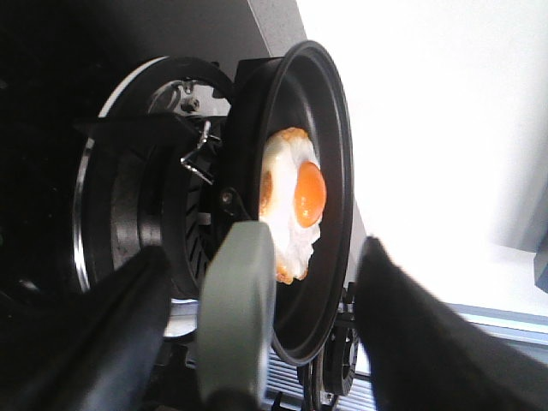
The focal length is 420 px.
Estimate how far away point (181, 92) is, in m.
0.240
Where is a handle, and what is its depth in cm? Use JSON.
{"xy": [235, 317], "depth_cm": 8.6}
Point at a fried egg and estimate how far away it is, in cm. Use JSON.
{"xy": [292, 205], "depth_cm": 23.6}
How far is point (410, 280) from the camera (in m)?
0.096
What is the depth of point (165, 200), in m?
0.206
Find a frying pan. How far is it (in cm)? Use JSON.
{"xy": [329, 145], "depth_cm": 29.0}
